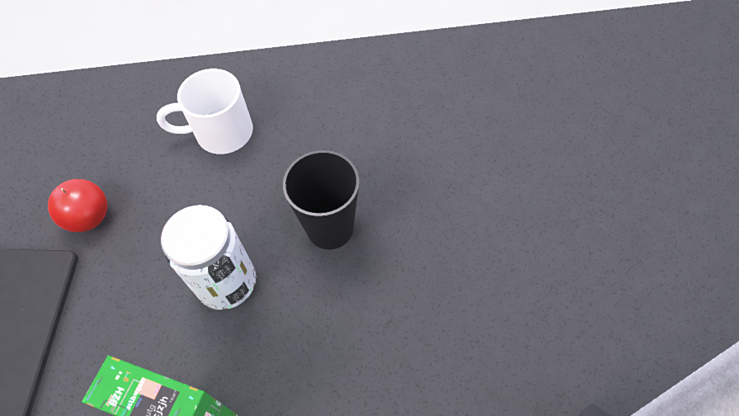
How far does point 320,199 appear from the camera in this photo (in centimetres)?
70.2

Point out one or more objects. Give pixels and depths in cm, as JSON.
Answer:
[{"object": "mug", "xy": [211, 100], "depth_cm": 78.5}, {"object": "cup", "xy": [323, 193], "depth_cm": 69.5}, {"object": "jar", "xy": [209, 257], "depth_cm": 55.6}]

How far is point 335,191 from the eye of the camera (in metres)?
0.69

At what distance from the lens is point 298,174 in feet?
2.11

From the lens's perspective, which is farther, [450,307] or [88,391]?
[450,307]

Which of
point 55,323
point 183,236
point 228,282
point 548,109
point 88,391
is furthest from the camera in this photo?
point 548,109

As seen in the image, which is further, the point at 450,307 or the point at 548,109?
the point at 548,109

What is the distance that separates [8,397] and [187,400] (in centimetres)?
30.3

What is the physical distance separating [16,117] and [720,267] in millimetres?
944

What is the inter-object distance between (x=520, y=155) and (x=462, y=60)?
18.0 cm

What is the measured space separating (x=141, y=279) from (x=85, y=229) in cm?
9.4

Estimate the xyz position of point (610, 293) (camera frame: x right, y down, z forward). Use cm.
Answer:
(27.8, 9.8, 66.1)

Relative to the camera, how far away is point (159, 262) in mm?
698

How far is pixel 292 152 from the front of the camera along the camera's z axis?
770 millimetres

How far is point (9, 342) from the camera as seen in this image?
2.107 ft

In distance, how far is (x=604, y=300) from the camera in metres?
0.66

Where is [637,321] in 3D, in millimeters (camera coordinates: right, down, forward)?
(301, 127, 644)

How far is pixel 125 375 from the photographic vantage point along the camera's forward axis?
17.91 inches
